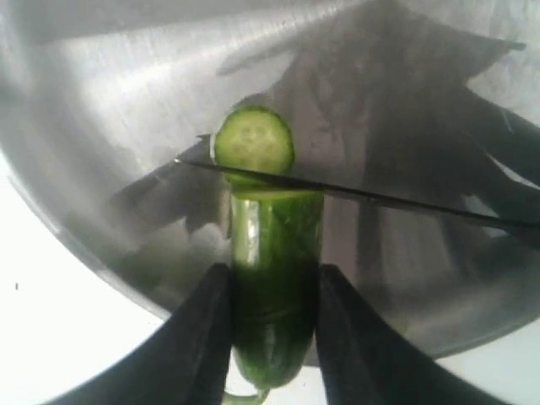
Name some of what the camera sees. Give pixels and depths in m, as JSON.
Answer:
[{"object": "dark green vegetable", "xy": [274, 288], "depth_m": 0.102}, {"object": "steel plate", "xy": [102, 94], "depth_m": 0.127}]

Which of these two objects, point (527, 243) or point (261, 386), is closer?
point (261, 386)

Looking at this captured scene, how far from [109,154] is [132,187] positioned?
0.040 feet

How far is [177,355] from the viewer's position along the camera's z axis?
0.238ft

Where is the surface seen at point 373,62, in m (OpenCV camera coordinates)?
(0.035, -0.040, 0.138)

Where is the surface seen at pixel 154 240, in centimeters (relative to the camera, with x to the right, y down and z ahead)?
(-3.7, 1.8, 13.4)

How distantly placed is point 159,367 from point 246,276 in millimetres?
38

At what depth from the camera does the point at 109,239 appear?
13.2cm

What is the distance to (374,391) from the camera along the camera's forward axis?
61 millimetres

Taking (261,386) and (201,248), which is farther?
(201,248)

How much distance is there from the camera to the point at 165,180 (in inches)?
5.20

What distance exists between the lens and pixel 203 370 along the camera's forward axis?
7.2 centimetres

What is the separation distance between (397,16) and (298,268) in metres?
0.090

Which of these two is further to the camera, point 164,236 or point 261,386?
point 164,236

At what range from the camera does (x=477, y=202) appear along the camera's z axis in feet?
0.496

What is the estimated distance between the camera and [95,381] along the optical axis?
6.5 cm

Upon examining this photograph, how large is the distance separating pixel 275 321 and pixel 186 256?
0.045 m

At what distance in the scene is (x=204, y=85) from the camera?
0.131 metres
